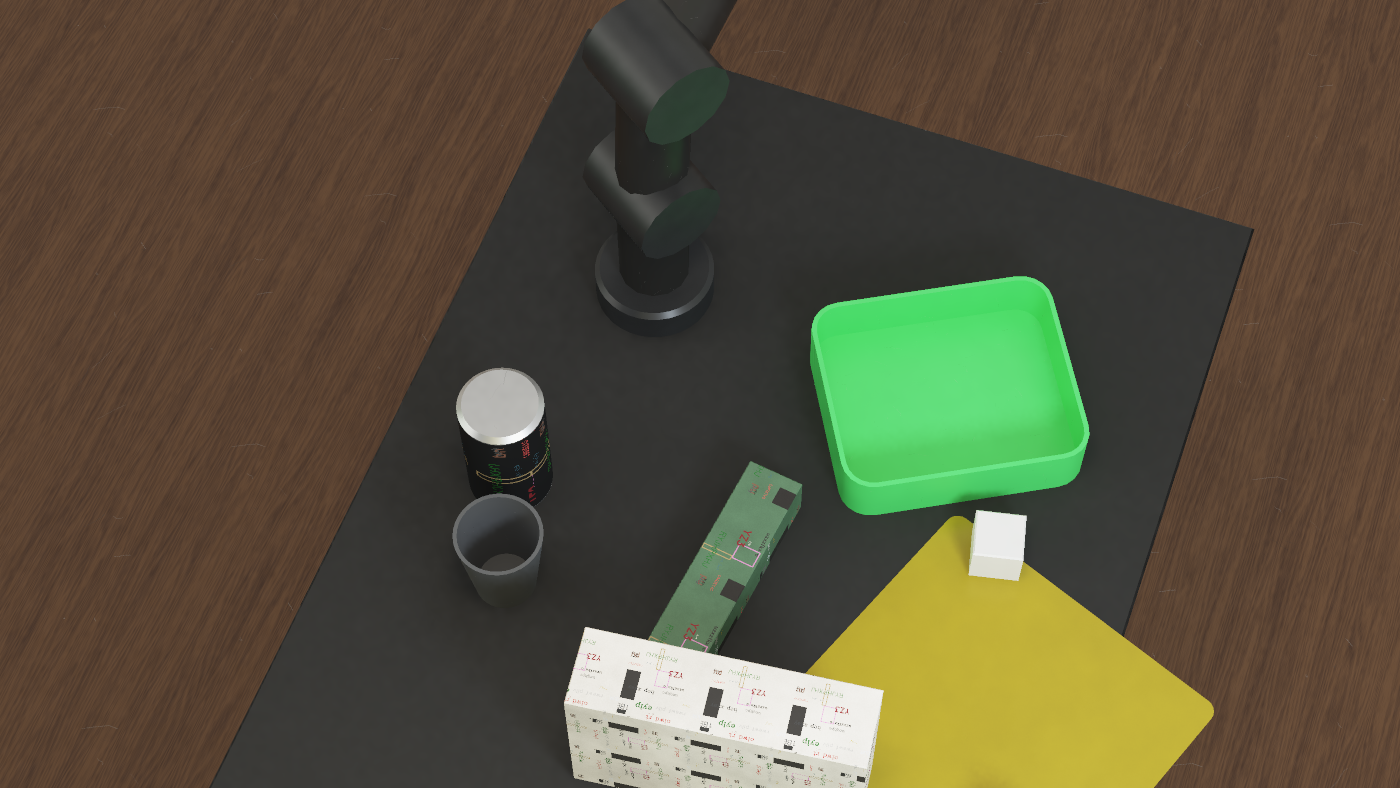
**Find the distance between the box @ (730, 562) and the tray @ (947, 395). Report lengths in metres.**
0.24

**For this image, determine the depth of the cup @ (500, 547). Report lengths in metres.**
1.93

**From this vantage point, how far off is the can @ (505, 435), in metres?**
1.85

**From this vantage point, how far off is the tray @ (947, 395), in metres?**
2.01

